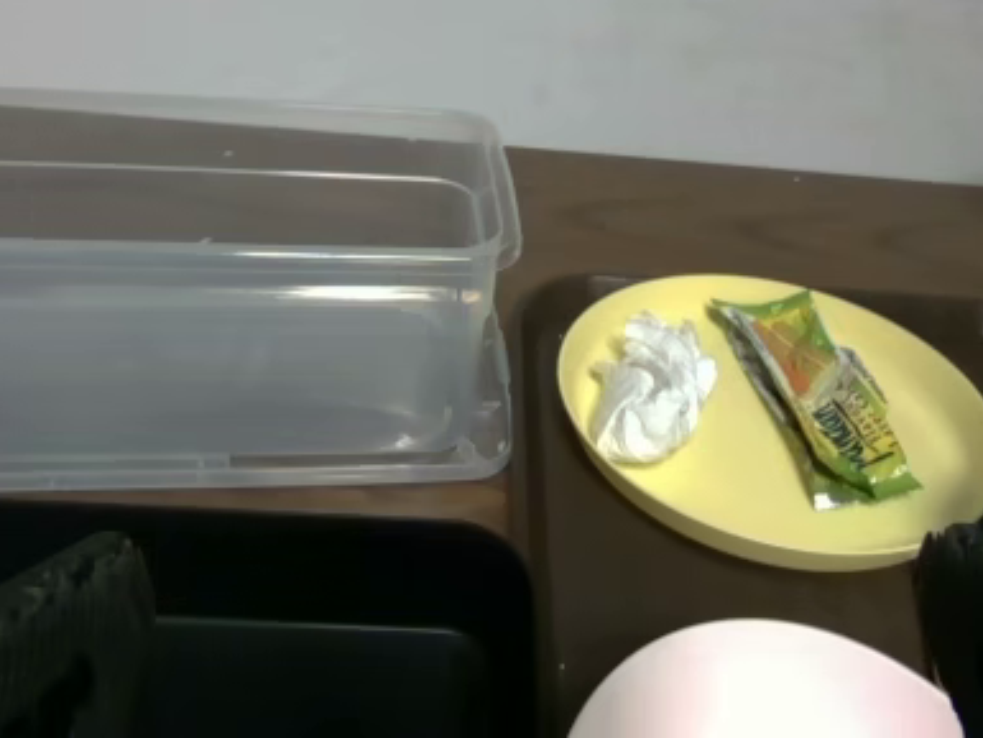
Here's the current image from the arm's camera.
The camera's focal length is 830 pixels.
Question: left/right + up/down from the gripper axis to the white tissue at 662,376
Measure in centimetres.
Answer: The in-plane displacement from the gripper axis to the white tissue at 662,376 amounts to 5.6 centimetres right and 11.8 centimetres down.

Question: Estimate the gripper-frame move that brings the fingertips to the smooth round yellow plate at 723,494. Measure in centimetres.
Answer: The gripper should go 7.5 centimetres right, 14.3 centimetres down and 18.1 centimetres forward.

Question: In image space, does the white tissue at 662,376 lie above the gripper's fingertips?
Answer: Yes.

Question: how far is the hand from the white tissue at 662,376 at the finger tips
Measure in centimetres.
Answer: 26.0 centimetres in a straight line.

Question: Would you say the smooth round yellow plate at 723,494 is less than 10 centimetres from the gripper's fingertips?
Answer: No

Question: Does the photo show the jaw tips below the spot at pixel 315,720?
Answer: No.

